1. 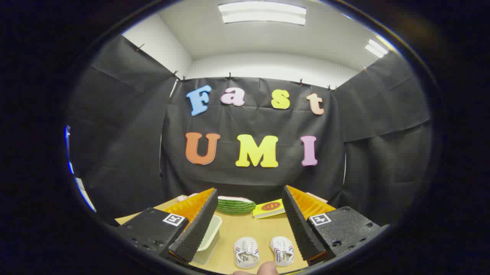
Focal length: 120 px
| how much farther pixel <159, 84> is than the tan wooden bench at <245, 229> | 36.2 cm. |
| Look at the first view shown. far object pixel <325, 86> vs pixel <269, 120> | Pixel <325, 86>. |
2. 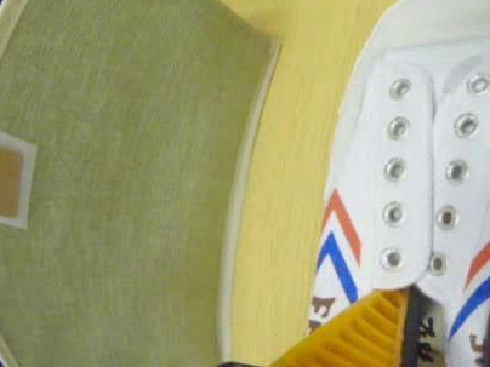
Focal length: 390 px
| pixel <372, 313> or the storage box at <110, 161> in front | Pixel <372, 313>. |
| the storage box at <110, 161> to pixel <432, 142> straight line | 15.7 cm. |
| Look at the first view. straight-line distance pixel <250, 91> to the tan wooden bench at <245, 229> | 122.3 cm. |
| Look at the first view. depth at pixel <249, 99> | 104.9 cm. |
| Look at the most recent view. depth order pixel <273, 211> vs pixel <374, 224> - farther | Pixel <273, 211>. |
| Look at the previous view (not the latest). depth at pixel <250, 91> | 106.6 cm. |
